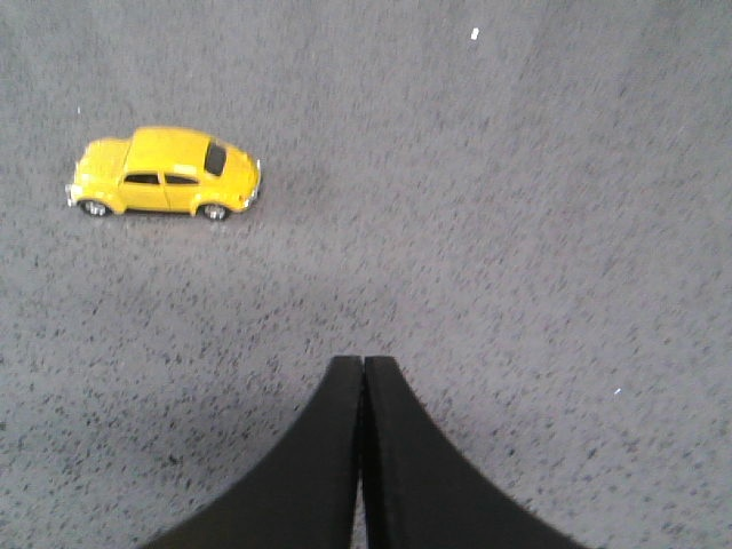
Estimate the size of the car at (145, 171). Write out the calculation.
Real span ≈ 10.5 cm
Endpoints: (76, 170), (261, 175)
Span in the image = √((261 - 76)² + (175 - 170)²) = 185 px
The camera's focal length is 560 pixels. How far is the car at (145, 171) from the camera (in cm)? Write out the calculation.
Distance from the camera = focal length × real span / span in the image = 560 × 10.5 / 185 = 31.8 cm
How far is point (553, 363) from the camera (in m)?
0.295
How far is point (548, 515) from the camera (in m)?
0.252
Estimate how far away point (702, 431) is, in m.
0.277
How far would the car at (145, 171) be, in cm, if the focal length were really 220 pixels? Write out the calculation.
Distance from the camera = focal length × real span / span in the image = 220 × 10.5 / 185 = 12.5 cm
